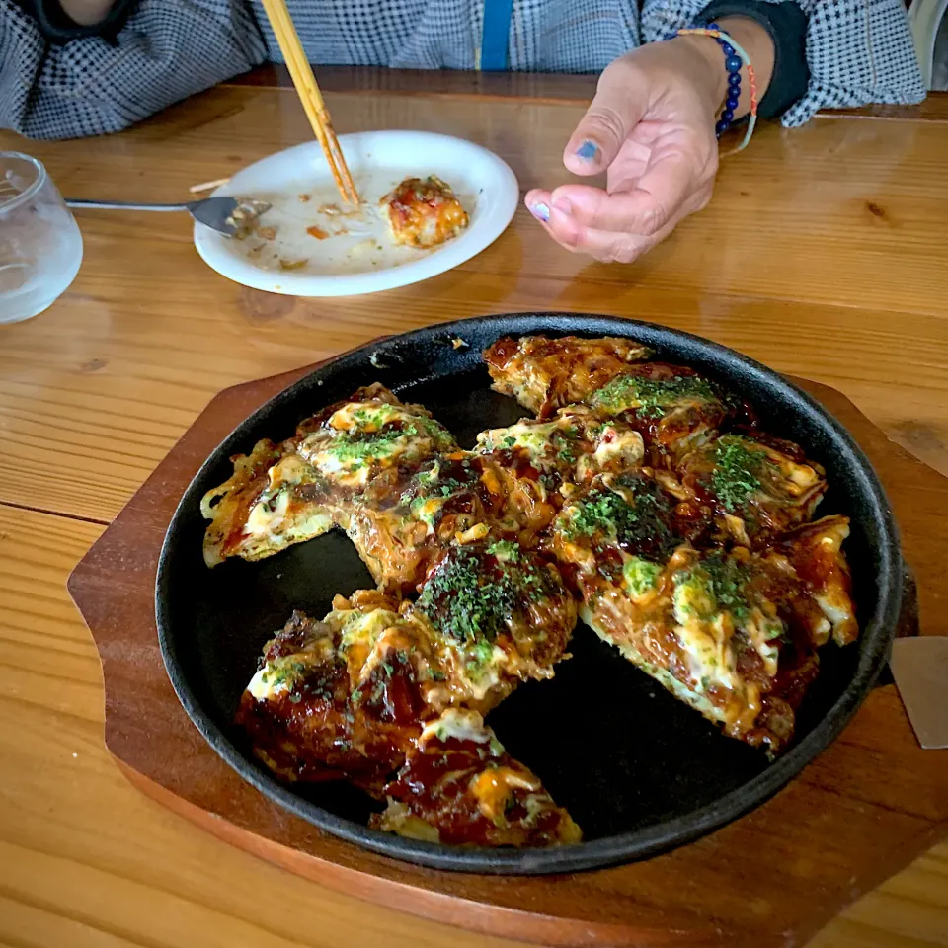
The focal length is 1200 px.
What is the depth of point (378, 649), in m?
0.388
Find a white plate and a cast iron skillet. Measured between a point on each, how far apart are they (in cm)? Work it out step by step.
White plate: pixel (357, 250), depth: about 57.5 cm
Cast iron skillet: pixel (594, 692), depth: about 39.3 cm
Gap across the image: about 20.2 cm
Depth gap = 57.5 - 39.3 = 18.2 cm
Straight-line distance = sqrt(gap across the image^2 + depth gap^2) = sqrt(20.2^2 + 18.2^2) = 27.2 cm
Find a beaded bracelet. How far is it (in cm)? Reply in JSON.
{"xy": [733, 79], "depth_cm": 58.1}
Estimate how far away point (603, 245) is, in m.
0.526
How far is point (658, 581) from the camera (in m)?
0.395
